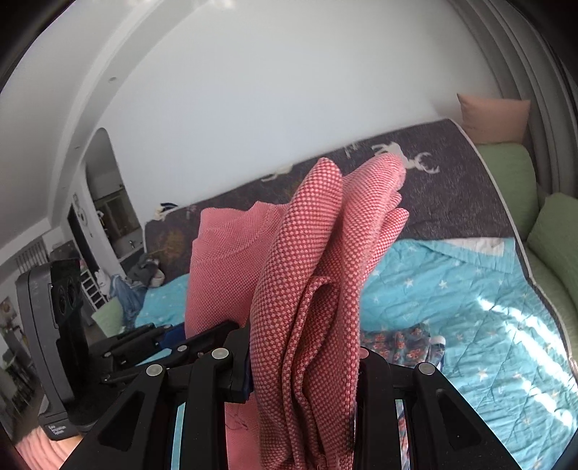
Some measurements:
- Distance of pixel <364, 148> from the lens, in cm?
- 80.9 cm.
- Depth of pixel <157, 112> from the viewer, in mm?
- 1092 mm.
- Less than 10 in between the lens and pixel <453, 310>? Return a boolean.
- False
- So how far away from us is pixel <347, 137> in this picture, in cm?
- 88.8 cm.
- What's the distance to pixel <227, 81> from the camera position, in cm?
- 90.7 cm.
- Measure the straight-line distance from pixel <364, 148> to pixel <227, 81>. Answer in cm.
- 82.9 cm.
